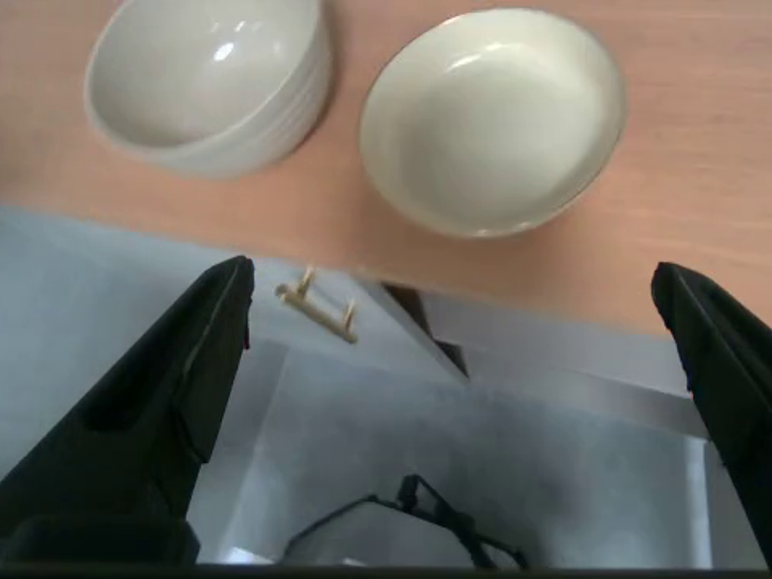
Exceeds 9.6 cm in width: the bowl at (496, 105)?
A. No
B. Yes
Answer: B.
